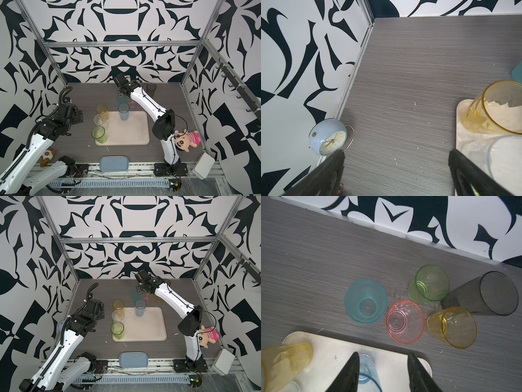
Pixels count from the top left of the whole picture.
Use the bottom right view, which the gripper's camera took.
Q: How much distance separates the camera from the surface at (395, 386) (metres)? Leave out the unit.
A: 0.281
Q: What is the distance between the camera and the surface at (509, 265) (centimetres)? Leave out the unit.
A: 43.4
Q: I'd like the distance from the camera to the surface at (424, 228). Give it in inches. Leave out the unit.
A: 14.7
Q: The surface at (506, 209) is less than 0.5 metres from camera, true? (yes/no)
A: Yes
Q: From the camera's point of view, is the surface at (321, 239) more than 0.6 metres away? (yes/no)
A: No
